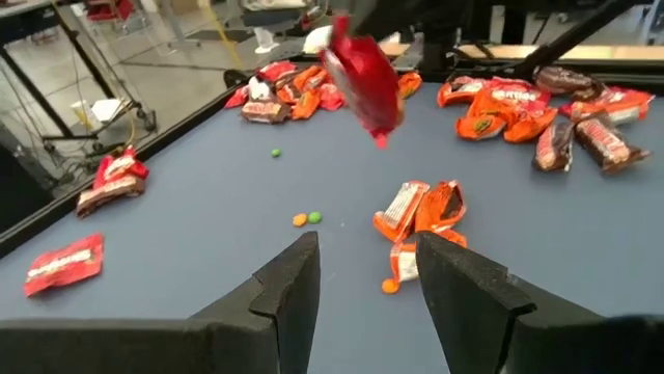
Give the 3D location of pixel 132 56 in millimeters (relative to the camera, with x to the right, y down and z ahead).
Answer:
(-2860, -1887, 4701)

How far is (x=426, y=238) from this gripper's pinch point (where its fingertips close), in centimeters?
2.3

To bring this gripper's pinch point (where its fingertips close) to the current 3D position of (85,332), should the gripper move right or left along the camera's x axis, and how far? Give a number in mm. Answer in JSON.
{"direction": "left", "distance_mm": 36}

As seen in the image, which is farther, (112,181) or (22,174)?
(22,174)

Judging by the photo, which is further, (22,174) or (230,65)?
(230,65)

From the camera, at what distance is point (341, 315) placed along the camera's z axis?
11.09 inches

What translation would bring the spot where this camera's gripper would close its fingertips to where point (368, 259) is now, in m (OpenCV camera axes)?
(0.022, 0.047, 0.212)

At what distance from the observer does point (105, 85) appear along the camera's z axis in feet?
9.678

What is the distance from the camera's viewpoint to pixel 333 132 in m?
0.512

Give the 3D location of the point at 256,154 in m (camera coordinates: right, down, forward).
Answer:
(-0.117, -0.054, 0.505)

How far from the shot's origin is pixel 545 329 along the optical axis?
0.160ft

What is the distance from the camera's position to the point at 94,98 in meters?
3.177

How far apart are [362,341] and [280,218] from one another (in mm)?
173

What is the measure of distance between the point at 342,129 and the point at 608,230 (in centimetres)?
34.4

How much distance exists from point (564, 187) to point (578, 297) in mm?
132

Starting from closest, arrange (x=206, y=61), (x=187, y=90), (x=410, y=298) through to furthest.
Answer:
(x=410, y=298), (x=187, y=90), (x=206, y=61)

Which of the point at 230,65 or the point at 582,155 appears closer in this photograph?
the point at 582,155

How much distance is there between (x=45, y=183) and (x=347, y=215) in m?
2.639

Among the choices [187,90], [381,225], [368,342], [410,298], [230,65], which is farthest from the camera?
[230,65]

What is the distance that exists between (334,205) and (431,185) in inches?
4.43

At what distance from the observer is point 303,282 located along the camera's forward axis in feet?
0.271

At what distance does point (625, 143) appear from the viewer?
0.346 metres

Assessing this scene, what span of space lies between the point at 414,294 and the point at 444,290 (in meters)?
0.216

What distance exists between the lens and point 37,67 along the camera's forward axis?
10.272 ft

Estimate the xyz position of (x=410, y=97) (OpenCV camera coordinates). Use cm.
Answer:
(12.5, -15.4, 55.5)

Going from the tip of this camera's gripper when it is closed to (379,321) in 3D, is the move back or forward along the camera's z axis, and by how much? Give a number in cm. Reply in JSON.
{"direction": "forward", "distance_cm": 16.2}

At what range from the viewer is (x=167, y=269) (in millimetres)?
357
